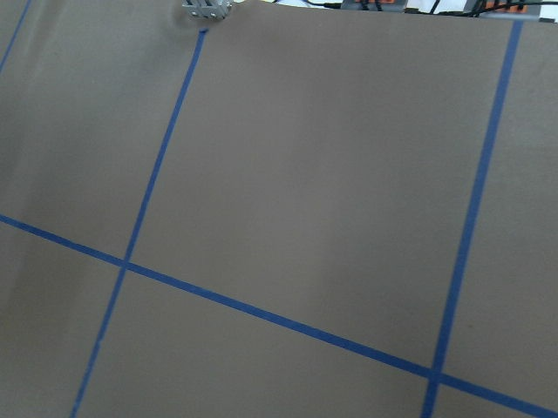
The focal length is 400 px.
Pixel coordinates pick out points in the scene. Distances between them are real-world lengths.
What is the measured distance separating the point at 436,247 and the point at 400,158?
108 mm

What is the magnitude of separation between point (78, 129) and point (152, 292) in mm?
290

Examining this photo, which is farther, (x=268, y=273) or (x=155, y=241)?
(x=155, y=241)

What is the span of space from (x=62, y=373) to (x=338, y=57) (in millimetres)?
546

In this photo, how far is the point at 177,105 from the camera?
22.49 inches

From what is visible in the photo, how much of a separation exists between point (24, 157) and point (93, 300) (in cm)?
27.8

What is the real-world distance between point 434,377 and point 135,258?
0.38 meters

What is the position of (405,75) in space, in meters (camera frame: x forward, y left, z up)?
(0.480, -0.151, 0.158)

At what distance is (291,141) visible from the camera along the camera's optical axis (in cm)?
50.5

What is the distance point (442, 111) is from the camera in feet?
1.50

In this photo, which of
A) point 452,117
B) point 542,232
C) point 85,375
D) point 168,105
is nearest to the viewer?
point 542,232

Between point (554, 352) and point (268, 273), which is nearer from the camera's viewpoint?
point (554, 352)

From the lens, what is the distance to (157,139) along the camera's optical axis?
56.7 cm

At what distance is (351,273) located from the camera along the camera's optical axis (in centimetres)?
44.5

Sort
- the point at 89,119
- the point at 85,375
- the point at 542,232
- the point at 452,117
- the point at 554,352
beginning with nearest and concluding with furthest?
the point at 554,352, the point at 542,232, the point at 452,117, the point at 85,375, the point at 89,119

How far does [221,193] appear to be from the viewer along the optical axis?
20.36 inches

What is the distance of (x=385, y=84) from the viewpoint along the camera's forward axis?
48.5cm

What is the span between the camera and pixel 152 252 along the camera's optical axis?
52.8 centimetres

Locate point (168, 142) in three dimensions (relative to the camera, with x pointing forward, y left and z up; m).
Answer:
(0.561, 0.154, 0.091)

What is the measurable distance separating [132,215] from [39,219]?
0.542 feet

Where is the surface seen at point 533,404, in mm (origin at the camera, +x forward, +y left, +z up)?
(369, -234, -182)

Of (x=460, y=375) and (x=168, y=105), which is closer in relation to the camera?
(x=460, y=375)

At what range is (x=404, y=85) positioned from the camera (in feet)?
1.57
